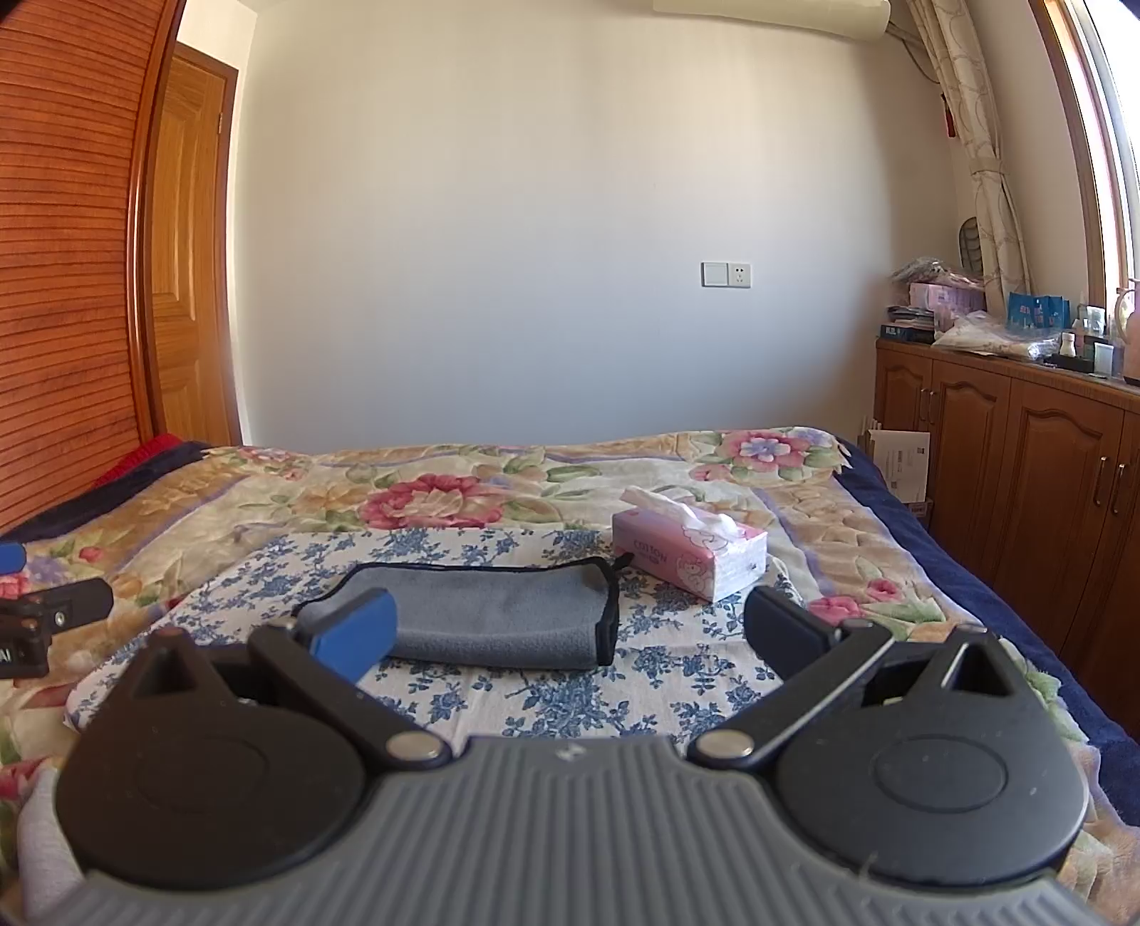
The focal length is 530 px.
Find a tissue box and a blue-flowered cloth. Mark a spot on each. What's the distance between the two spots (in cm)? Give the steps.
Tissue box: at (706, 564), depth ≈ 49.0 cm
Blue-flowered cloth: at (682, 670), depth ≈ 39.7 cm
Offset across the image ≈ 8.1 cm
Depth offset = 49.0 - 39.7 = 9.3 cm
Total distance = √(offset across the image² + depth offset²) = √(8.1² + 9.3²) = 12.3 cm
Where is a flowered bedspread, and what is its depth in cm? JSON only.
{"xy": [227, 535], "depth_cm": 72.3}
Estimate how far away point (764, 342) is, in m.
1.720
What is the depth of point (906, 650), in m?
0.075
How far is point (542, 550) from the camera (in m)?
0.643
